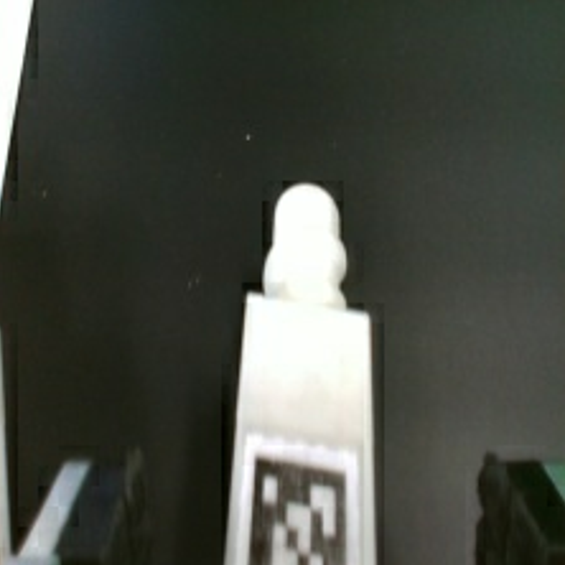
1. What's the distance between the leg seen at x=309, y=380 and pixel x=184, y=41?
about 0.111 m
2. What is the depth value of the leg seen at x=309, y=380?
about 0.088 m
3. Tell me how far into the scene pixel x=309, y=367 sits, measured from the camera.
about 0.089 m
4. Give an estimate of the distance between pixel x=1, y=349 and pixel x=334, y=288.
about 0.098 m
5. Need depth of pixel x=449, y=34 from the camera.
about 0.173 m
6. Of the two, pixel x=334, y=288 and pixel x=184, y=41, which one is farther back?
pixel x=184, y=41
